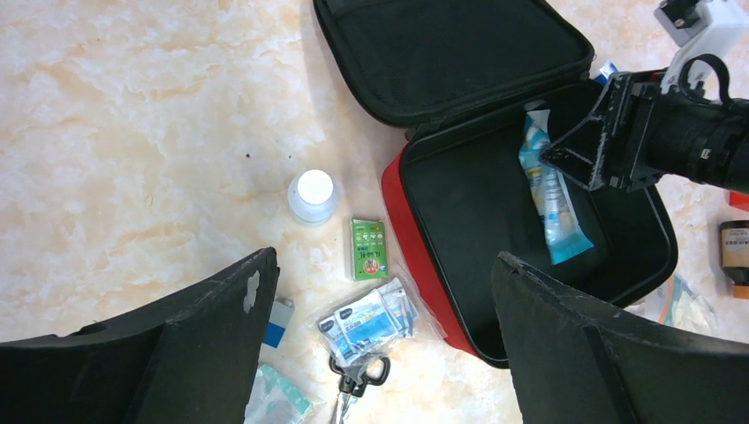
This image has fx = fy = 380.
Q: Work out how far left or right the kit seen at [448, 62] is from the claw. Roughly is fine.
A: right 66 mm
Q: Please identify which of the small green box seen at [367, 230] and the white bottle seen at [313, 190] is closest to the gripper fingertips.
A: the white bottle
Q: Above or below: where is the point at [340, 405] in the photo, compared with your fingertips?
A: below
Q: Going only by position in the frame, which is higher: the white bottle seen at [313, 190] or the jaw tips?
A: the white bottle seen at [313, 190]
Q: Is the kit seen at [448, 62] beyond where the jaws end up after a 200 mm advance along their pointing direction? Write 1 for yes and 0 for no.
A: 1
